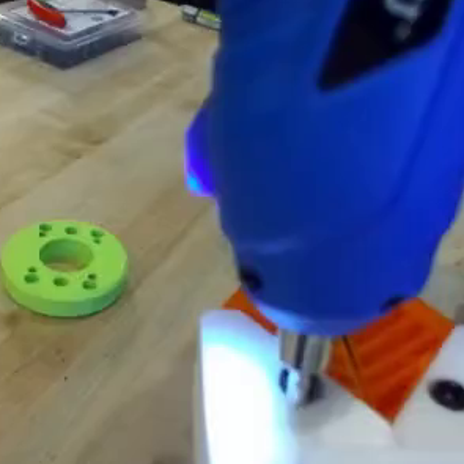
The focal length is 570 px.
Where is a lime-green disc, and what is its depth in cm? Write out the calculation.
Location: (63, 261)
Edge pixels: (2, 268), (126, 268)
Size in pixels = 126 − 2 = 124 px
Real size ≈ 8.3 cm
Distance = focal length × real size / size in pixels = 570 × 8.3 / 124 = 38.2 cm
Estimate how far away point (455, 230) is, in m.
0.551
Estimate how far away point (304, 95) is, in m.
0.098
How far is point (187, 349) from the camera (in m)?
0.376
